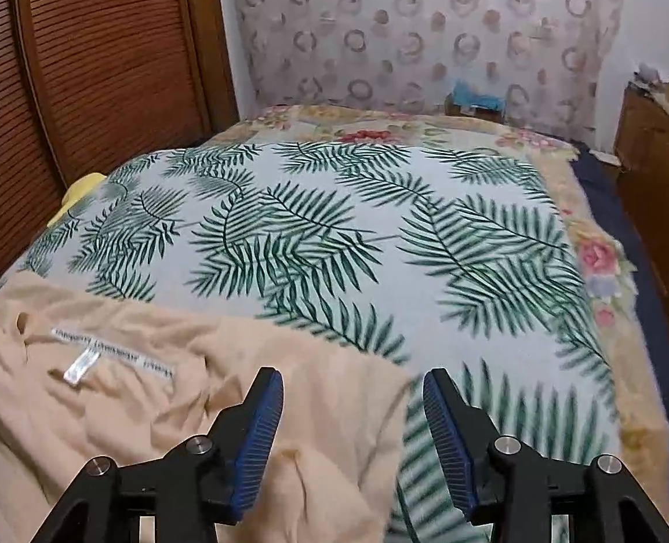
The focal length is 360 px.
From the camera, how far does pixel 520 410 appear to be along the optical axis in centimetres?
19.2

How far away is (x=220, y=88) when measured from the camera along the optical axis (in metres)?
1.479

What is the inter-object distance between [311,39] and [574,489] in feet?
7.621

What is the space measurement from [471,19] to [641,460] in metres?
2.011

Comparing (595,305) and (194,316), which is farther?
(595,305)

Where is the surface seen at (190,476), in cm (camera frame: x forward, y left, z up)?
(6.5, 3.2, -4.4)

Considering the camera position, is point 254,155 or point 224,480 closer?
point 224,480

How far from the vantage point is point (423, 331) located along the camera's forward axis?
24.5 cm

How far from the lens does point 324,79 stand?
6.617 feet

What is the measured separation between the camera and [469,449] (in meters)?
0.075

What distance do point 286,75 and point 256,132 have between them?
0.986 m

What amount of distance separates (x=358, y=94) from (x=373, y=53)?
0.286 meters

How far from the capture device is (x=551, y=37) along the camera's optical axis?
4.400 ft

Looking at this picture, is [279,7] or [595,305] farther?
[279,7]

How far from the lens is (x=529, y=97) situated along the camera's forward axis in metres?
1.612

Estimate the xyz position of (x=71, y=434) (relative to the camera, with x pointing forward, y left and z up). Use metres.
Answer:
(0.181, 0.185, -0.108)

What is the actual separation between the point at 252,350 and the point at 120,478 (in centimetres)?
15.0

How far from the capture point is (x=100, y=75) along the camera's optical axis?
2.665 ft

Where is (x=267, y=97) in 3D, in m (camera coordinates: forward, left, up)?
(2.225, 0.466, 1.179)

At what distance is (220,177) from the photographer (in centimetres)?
46.7

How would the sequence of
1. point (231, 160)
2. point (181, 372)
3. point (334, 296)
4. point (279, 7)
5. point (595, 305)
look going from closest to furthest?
point (181, 372), point (334, 296), point (231, 160), point (595, 305), point (279, 7)

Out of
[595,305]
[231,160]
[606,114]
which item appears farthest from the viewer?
[606,114]

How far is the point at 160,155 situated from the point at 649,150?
1888 mm
